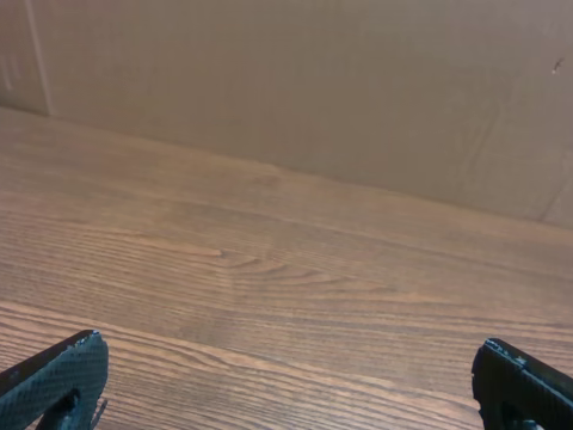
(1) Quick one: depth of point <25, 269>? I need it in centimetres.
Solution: 33.4 centimetres.
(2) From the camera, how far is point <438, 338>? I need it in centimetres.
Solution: 34.7 centimetres.
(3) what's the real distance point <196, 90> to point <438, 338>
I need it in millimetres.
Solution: 456 millimetres.
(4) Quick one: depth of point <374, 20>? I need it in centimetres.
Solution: 49.2 centimetres.
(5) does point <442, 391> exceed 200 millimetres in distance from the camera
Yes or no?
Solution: Yes.
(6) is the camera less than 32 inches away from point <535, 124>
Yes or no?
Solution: Yes.
